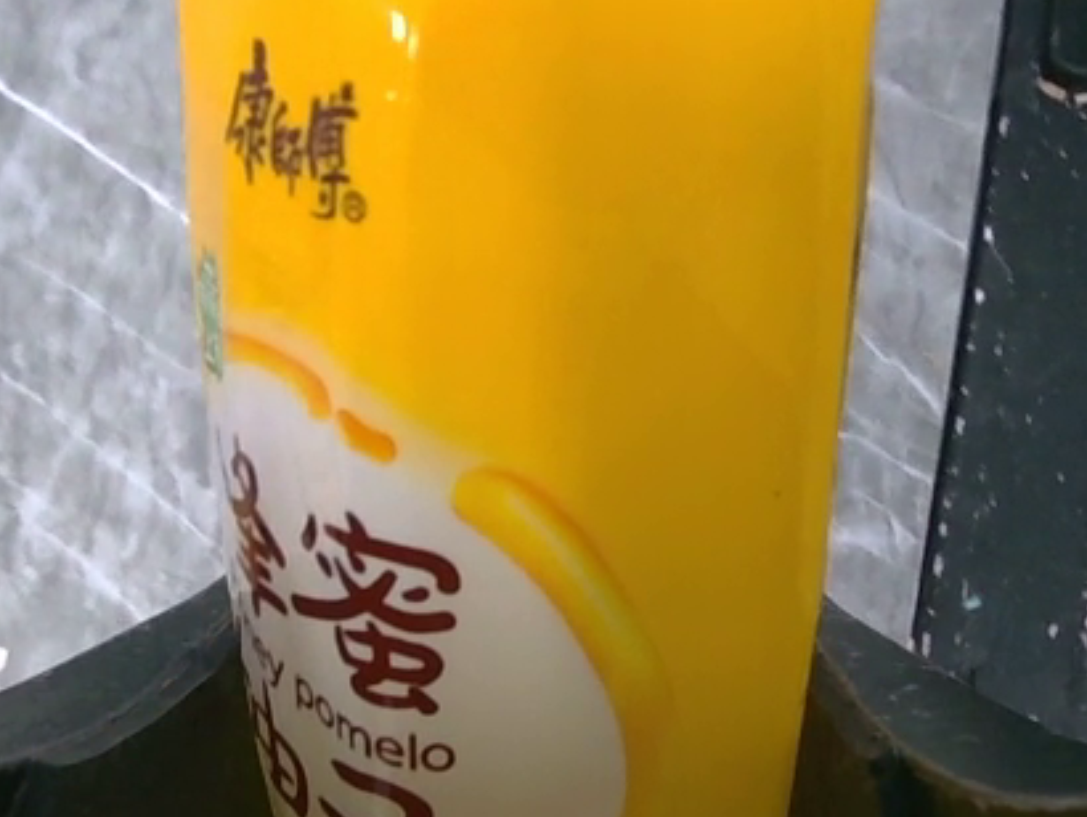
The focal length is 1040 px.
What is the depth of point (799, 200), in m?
0.06
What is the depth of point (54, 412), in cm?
32.1
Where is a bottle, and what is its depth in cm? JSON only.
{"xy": [526, 41], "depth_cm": 5.4}
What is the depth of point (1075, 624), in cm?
28.1
